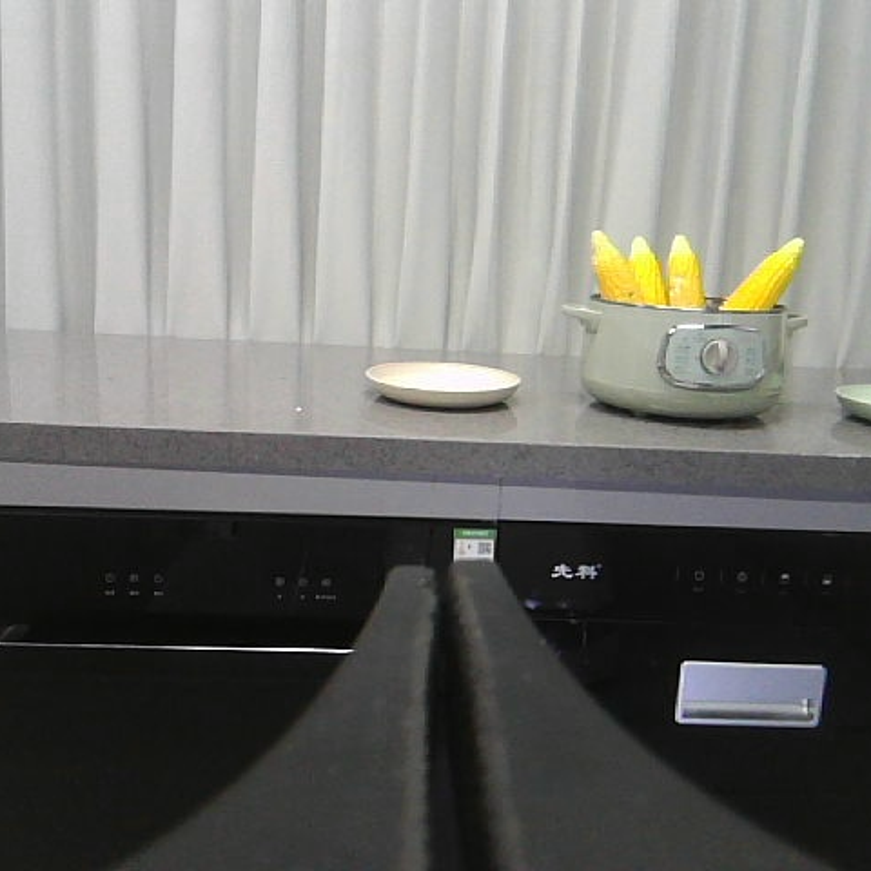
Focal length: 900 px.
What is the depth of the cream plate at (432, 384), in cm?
106.8
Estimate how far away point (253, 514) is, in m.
0.928
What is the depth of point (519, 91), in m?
1.461
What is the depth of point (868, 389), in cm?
119.4
